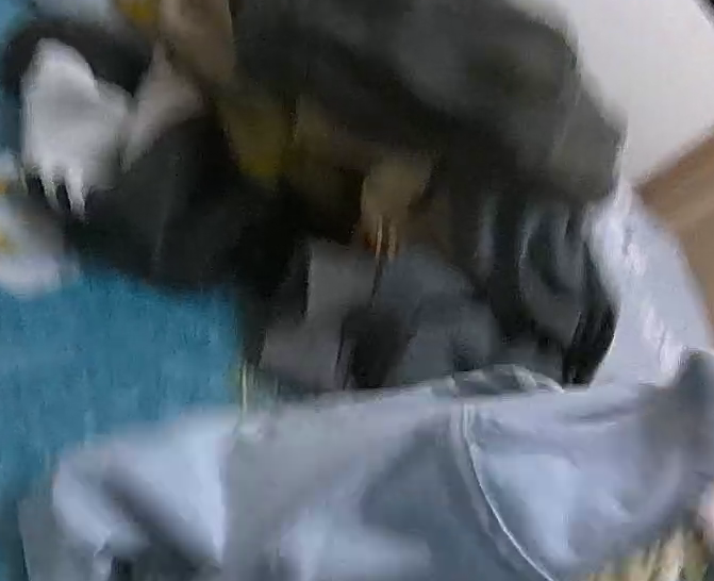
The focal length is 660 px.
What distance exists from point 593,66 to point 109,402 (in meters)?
1.758

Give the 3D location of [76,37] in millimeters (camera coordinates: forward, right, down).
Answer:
(408, -181, -188)

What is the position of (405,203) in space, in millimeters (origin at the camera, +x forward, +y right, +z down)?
(415, 32, -55)

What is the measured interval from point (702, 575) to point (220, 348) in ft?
2.390

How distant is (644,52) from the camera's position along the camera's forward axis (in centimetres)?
164.8

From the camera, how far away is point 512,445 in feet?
0.614

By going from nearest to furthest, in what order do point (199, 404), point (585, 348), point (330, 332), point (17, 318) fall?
point (17, 318) → point (199, 404) → point (330, 332) → point (585, 348)

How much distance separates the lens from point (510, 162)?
0.379 meters

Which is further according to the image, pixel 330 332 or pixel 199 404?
pixel 330 332

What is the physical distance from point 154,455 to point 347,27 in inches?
9.74

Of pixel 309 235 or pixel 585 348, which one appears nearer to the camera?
pixel 309 235

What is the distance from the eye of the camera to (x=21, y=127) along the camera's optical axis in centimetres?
38.9

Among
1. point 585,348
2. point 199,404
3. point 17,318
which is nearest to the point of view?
point 17,318

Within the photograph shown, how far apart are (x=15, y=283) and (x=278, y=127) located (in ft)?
0.602

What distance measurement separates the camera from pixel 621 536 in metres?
0.183

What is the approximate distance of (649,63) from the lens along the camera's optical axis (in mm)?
1665

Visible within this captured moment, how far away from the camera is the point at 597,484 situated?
186 millimetres

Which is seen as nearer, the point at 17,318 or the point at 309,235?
the point at 17,318

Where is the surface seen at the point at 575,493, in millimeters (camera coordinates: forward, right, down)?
(185, 68, 56)

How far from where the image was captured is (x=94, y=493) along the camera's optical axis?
215 mm

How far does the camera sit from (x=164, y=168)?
14.44 inches

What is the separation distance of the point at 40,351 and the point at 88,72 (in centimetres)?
20.5

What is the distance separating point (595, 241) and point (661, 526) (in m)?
0.295
